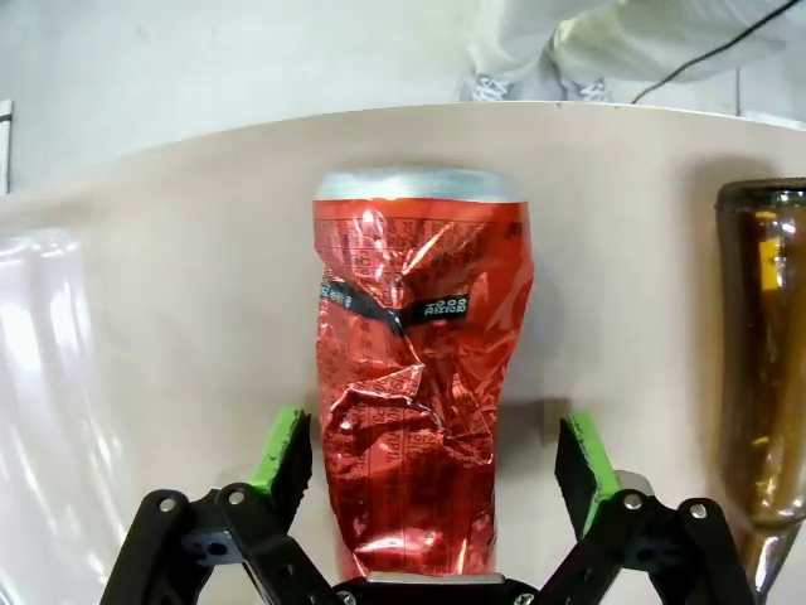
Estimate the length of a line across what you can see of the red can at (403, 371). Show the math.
True size ~ 4.5 cm
Opposite edges: (318, 374), (505, 369)
Apparent size = sqrt((505 - 318)**2 + (374 - 369)**2) = 187 px
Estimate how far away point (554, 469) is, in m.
0.142
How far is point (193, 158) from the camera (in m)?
0.132
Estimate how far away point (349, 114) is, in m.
0.128
